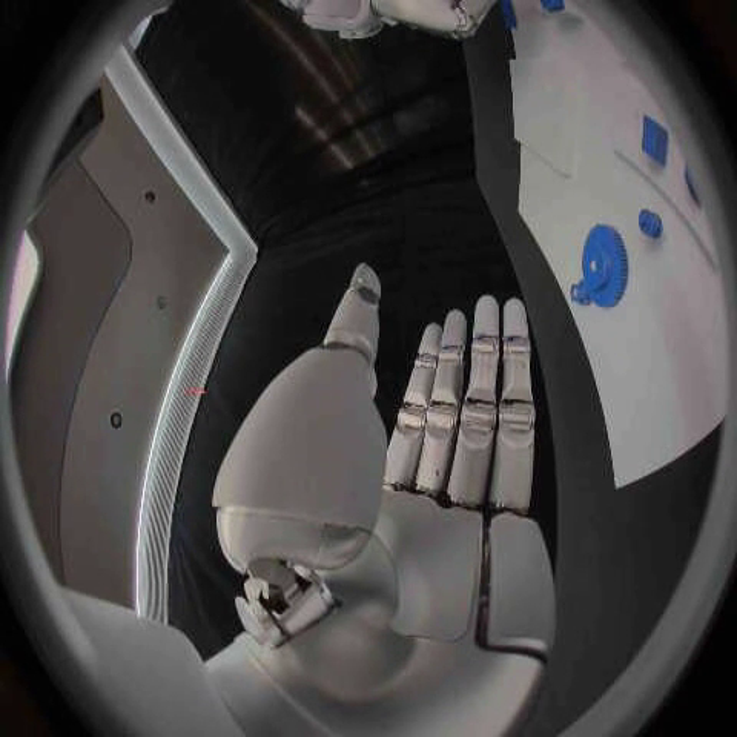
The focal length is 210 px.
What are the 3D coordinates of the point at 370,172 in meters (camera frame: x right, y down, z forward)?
(0.000, -0.897, 0.987)

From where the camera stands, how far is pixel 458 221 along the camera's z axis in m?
0.775

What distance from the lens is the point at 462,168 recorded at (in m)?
0.788

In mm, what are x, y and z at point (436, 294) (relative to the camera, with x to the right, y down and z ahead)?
(242, -224, 727)

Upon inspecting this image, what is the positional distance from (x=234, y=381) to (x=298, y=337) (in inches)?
23.77

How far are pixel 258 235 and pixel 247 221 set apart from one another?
0.152 metres

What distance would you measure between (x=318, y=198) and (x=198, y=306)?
4.044ft

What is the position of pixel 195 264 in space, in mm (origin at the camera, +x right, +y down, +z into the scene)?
(-1534, -739, 1361)

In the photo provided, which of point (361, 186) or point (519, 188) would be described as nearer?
point (519, 188)

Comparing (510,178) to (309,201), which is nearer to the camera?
(510,178)

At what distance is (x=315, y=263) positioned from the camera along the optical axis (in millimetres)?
1145

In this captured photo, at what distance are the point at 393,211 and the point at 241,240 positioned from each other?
60.74 inches

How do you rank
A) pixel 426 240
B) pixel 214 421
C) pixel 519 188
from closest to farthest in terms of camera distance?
pixel 519 188 < pixel 426 240 < pixel 214 421

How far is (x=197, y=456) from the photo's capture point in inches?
47.50

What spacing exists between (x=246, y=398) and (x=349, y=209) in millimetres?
1111

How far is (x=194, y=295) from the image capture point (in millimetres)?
1365

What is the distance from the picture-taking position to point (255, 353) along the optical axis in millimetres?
1162

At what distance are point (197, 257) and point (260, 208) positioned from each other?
0.676 m

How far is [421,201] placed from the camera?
906 mm

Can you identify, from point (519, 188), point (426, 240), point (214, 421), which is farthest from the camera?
point (214, 421)

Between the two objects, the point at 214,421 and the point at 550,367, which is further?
the point at 214,421

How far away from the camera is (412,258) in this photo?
82.7 centimetres

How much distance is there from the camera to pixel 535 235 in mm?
252
